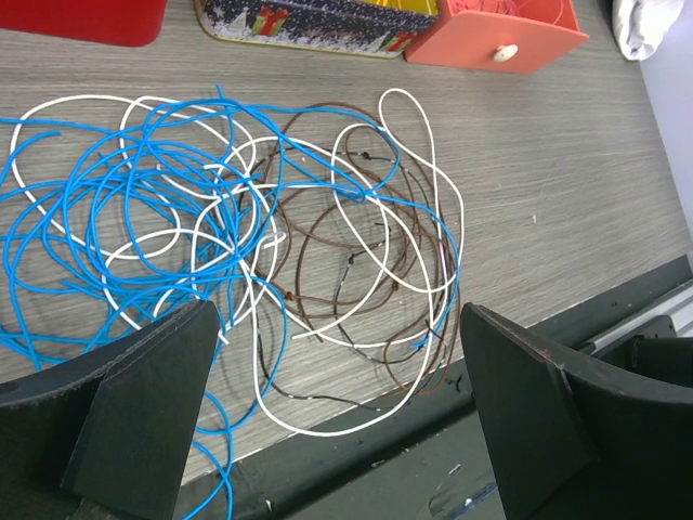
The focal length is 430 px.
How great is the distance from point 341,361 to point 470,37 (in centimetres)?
28.1

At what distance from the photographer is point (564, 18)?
0.418m

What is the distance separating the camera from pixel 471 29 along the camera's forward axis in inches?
13.20

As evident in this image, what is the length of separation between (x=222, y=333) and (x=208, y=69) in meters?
0.169

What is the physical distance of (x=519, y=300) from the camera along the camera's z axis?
1.272ft

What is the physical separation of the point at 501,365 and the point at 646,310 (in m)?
0.517

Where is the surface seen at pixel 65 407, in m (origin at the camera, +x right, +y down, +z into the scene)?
(-0.046, 0.024, 0.068)

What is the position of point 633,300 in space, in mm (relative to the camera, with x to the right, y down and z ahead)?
(360, 48, 528)

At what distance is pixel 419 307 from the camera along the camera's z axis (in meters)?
0.325

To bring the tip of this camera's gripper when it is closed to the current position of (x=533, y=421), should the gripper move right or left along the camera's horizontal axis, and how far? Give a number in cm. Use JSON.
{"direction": "right", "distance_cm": 4.5}

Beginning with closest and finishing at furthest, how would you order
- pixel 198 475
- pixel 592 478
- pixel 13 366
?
pixel 592 478 < pixel 13 366 < pixel 198 475

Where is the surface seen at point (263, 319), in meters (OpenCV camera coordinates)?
(-0.051, 0.035, 0.261)

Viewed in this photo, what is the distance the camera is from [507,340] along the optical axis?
4.25 inches

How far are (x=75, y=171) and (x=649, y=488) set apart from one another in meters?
0.245

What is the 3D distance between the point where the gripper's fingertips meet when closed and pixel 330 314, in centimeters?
13.5

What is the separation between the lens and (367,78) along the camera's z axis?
1.113 ft

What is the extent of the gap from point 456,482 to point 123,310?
26.0cm

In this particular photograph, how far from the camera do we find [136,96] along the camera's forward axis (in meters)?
0.245

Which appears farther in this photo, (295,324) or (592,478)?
(295,324)

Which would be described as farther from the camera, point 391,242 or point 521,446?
point 391,242

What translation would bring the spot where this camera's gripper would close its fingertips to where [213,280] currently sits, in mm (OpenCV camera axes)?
(-68, -9, 77)

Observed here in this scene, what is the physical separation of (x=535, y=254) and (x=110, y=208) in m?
0.361

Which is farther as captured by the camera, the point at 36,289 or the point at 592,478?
the point at 36,289

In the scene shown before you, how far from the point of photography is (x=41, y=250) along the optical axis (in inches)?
8.22

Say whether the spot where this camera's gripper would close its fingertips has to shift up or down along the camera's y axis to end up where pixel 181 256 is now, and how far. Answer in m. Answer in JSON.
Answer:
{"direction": "up", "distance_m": 0.022}

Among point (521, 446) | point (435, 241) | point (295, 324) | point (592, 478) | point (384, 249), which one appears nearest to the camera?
point (592, 478)

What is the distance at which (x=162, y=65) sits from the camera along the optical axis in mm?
256
